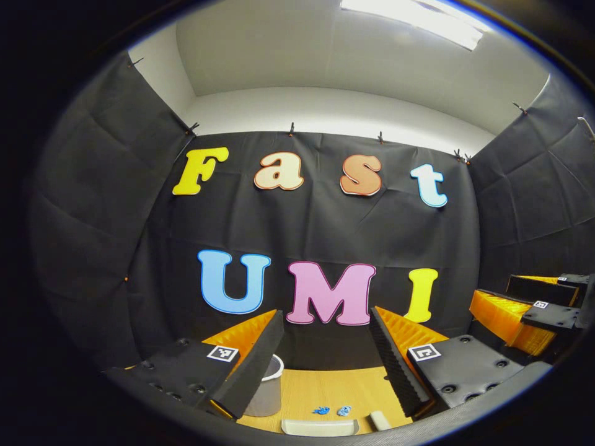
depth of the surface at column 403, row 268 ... 77.2 centimeters
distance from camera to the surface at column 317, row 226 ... 87.9 centimeters
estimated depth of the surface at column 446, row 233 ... 80.5 centimeters
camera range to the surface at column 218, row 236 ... 92.5 centimeters
